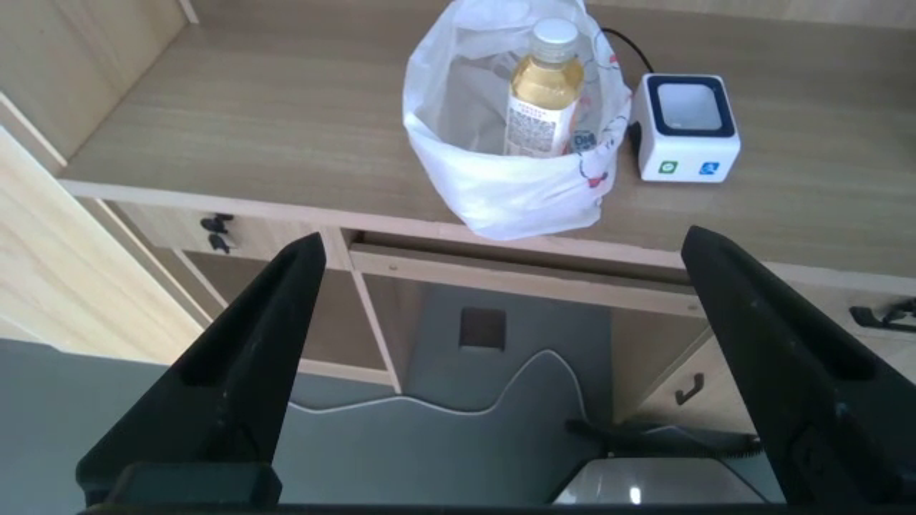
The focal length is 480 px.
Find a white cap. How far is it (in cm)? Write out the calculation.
Position in the image: (554, 35)
Edge pixels: (531, 40), (576, 40)
Apparent span = 576 - 531 = 45 px
Real span ~ 3.6 cm
Depth = focal length * real span / apparent span = 480 * 3.6 / 45 = 38.4 cm
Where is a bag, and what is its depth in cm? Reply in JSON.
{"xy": [520, 198], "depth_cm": 42.2}
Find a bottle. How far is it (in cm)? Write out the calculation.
Position in the image: (548, 77)
Edge pixels: (510, 84), (579, 91)
Apparent span = sqrt((579 - 510)**2 + (91 - 84)**2) = 69 px
Real span ~ 6.1 cm
Depth = focal length * real span / apparent span = 480 * 6.1 / 69 = 42.4 cm
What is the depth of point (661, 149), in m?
0.49
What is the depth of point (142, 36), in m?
0.62
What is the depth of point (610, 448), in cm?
103.4
